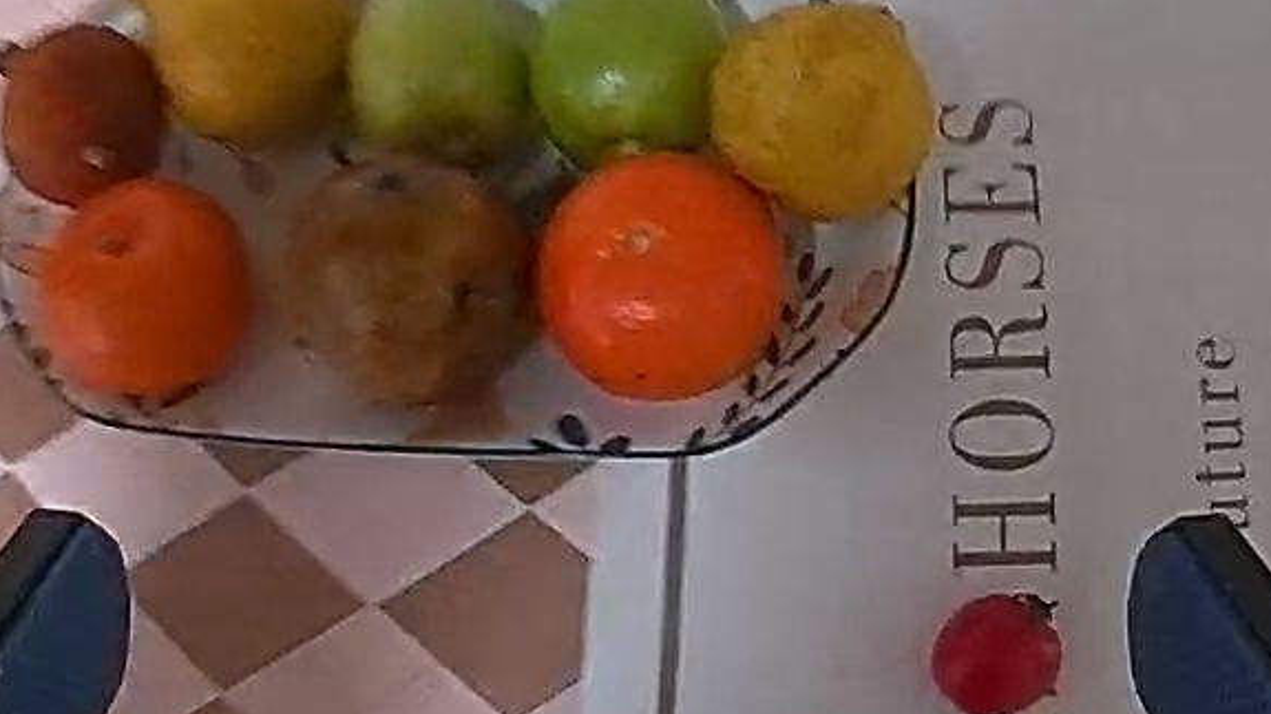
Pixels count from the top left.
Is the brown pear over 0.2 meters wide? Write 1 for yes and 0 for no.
0
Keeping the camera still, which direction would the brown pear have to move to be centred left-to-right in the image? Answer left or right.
Right.
